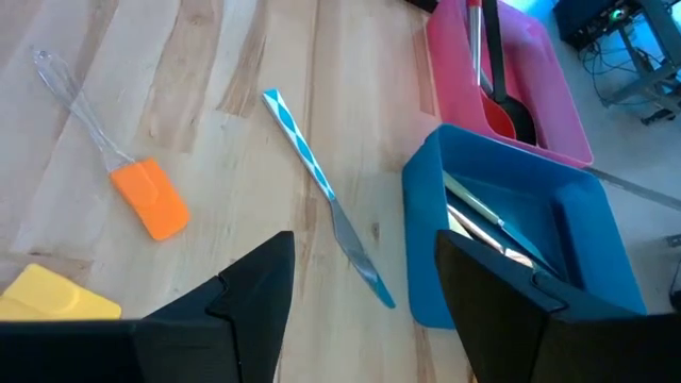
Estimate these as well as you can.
Moving leftward in the image from the orange spatula @ (150, 199), is the gripper heading toward or away from the thin blue knife @ (308, 157)? away from
If the two objects switched spots, which would shift right in the camera's view, the thin blue knife @ (308, 157) or the orange spatula @ (150, 199)? the orange spatula
